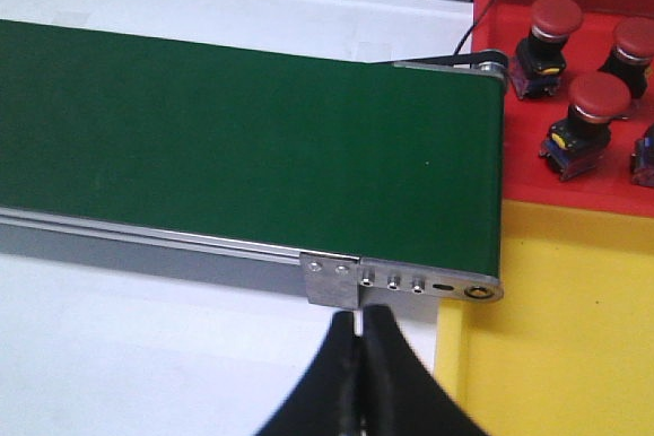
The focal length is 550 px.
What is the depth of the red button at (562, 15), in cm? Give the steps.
Actual span ≈ 3.5 cm
Edge pixels: (531, 15), (582, 15)
Span in pixels = 582 - 531 = 51 px
Depth = focal length · actual span / span in pixels = 550 · 3.5 / 51 = 37.7 cm
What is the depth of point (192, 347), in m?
0.351
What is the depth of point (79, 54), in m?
0.388
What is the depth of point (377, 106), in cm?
36.4
